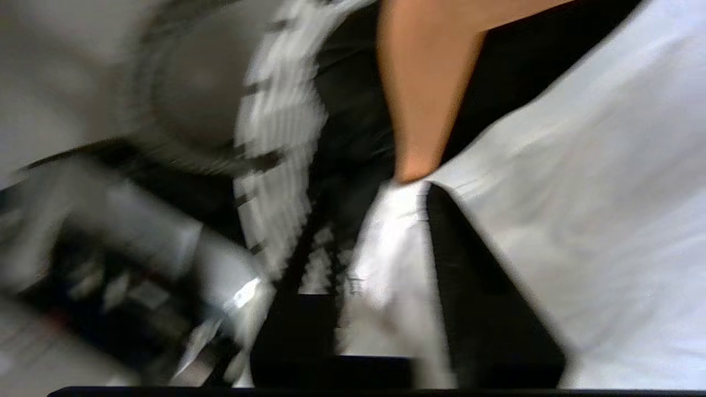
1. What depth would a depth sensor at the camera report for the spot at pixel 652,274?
174 millimeters.
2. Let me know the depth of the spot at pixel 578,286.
190 millimeters.
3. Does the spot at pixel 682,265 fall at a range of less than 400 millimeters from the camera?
Yes.
